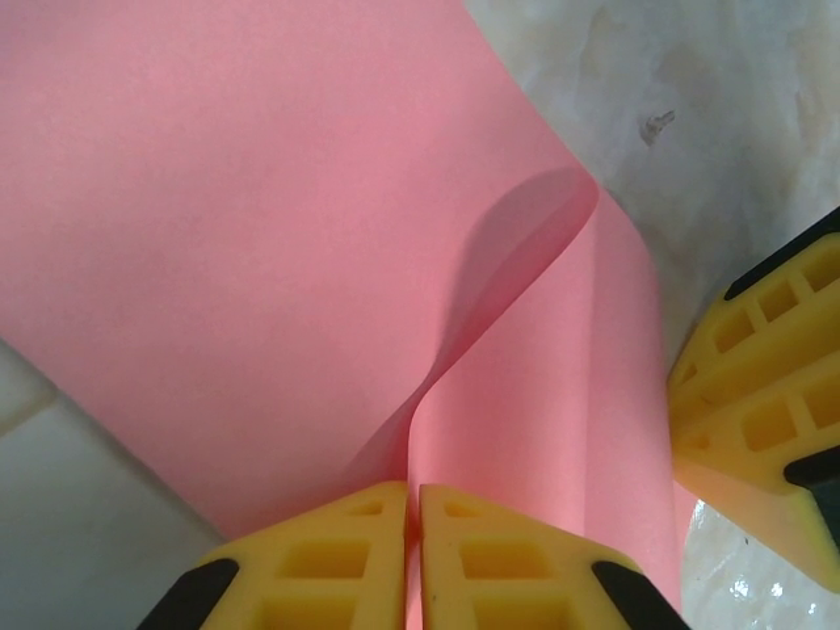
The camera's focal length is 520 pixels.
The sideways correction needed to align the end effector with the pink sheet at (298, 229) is 2.0 centimeters to the left.
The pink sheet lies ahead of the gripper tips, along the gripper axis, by 1.5 centimeters.
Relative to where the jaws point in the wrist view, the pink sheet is 4.8 centimeters up.
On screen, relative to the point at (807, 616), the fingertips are higher.
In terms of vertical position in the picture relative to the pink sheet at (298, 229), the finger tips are further down.
